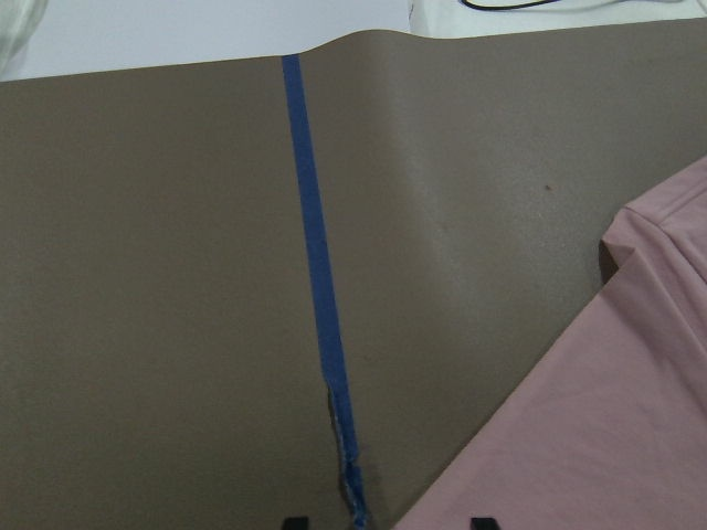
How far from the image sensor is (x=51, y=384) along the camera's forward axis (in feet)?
0.70

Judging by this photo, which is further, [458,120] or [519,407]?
[458,120]

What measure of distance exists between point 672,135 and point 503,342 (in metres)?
0.16

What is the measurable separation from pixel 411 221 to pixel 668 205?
13.1 cm

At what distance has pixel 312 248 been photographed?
0.24 m

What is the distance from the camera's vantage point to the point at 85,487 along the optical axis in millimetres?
195

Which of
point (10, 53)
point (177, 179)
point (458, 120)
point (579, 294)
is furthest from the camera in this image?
point (10, 53)

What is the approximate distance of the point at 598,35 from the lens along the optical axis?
1.052 ft

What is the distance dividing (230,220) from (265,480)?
0.398ft

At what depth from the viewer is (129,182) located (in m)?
0.26

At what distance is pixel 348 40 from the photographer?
306mm

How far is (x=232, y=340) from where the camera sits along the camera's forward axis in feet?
0.73

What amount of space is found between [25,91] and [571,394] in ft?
1.06

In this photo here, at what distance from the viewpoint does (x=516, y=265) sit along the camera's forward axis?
9.56 inches

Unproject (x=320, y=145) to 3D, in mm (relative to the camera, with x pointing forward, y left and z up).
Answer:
(274, 18, 66)

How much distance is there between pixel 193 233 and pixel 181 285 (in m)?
0.03

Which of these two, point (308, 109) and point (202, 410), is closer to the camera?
point (202, 410)

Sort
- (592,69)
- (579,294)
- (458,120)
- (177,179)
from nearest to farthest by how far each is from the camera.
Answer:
1. (579,294)
2. (177,179)
3. (458,120)
4. (592,69)

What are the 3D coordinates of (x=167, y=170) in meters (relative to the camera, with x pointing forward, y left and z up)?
(0.265, 0.096, 0.050)

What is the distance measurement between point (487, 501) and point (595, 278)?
115 mm

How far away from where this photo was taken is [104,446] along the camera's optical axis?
0.20 metres

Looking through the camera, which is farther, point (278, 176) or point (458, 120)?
point (458, 120)

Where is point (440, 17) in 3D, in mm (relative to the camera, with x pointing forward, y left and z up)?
(489, -82, 239)
